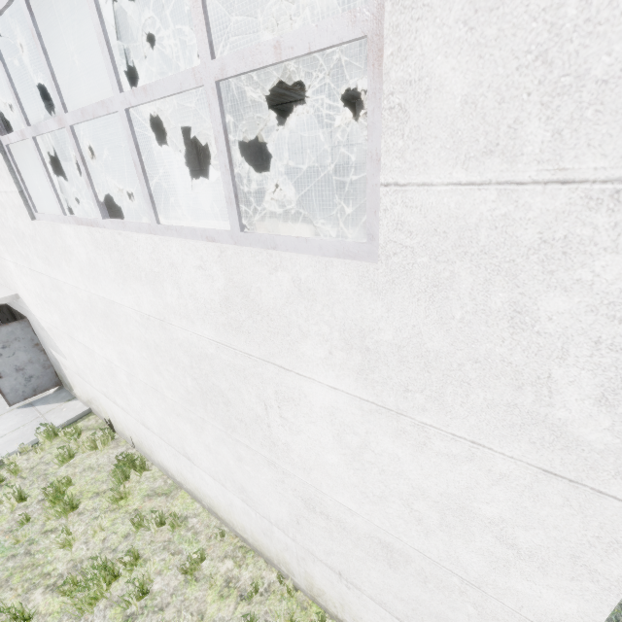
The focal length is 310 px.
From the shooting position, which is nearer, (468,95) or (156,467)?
(468,95)

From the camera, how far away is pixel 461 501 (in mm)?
1989

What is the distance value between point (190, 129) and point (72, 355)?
1374 centimetres

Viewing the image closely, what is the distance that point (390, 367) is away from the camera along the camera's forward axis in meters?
1.89

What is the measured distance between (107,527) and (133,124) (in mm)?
6308

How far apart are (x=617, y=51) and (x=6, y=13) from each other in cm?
484

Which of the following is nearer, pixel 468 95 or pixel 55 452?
pixel 468 95

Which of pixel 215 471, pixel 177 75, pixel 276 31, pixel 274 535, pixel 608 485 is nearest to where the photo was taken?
pixel 608 485

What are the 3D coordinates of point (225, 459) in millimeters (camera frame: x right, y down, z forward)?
(-1099, 1916, 4020)

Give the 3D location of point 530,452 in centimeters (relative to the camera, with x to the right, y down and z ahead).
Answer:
(112, 72, 159)

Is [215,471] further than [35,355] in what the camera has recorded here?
No

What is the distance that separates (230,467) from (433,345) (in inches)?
137

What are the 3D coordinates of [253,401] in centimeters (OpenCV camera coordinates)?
(-56, 88, 302)

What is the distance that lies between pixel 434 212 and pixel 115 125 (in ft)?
54.0

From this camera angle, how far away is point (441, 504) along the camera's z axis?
210cm

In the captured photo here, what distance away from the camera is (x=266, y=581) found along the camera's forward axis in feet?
14.8

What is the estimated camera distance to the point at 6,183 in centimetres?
467

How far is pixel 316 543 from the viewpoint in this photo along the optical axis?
348 centimetres

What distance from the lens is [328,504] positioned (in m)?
2.98

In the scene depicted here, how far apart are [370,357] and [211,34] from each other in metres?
2.11

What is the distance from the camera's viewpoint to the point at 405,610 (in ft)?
9.63

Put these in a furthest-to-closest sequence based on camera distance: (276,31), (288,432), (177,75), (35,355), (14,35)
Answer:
1. (276,31)
2. (35,355)
3. (14,35)
4. (288,432)
5. (177,75)

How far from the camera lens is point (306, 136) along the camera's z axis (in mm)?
65875
